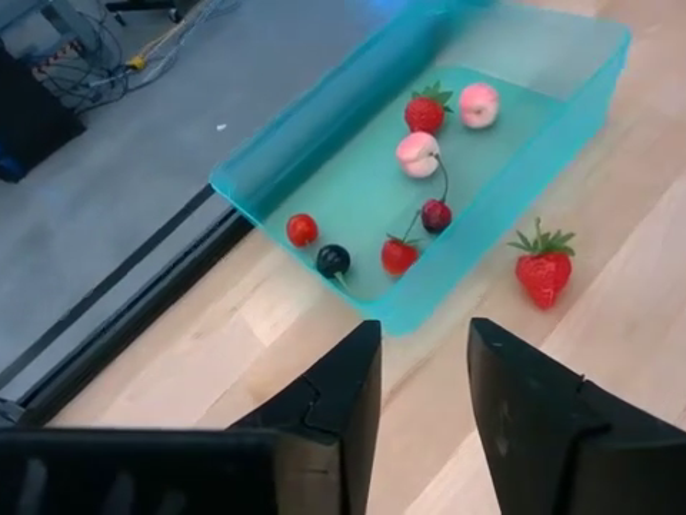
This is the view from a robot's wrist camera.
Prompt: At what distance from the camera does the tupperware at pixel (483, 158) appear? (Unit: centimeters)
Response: Roughly 35.7 cm from the viewpoint.

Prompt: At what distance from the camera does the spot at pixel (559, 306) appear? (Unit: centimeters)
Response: Roughly 27.3 cm from the viewpoint.

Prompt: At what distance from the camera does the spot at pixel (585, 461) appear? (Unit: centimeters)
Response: Roughly 5.3 cm from the viewpoint.

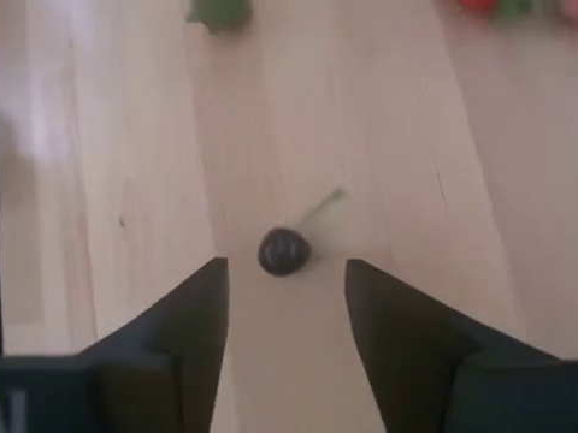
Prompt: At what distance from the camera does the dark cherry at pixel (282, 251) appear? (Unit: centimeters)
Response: Roughly 19.0 cm from the viewpoint.

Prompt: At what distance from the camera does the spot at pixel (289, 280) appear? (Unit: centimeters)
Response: Roughly 20.6 cm from the viewpoint.

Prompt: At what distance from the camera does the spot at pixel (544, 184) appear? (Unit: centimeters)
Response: Roughly 17.7 cm from the viewpoint.

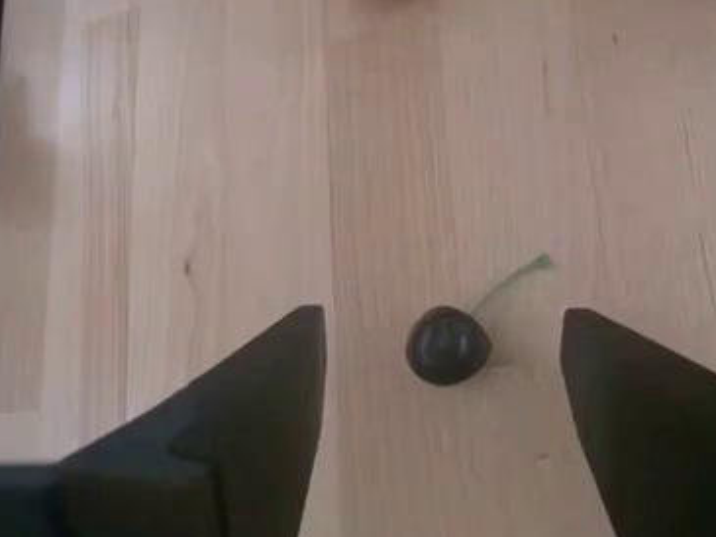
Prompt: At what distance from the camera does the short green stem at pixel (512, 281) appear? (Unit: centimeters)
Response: Roughly 20.6 cm from the viewpoint.

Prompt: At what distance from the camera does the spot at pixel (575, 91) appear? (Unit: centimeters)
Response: Roughly 20.7 cm from the viewpoint.

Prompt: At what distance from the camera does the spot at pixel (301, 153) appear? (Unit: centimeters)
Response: Roughly 24.6 cm from the viewpoint.

